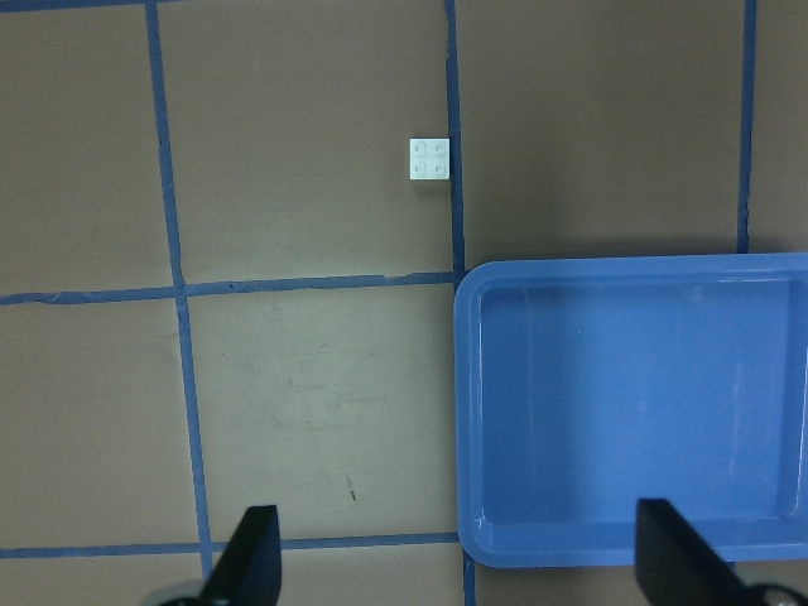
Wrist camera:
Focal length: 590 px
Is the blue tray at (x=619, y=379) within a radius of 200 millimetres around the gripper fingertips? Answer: No.
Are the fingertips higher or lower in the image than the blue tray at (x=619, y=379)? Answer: Lower.
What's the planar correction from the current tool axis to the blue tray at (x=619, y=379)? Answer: Right 169 millimetres / down 46 millimetres.
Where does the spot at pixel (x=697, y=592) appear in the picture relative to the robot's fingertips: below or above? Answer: Below.
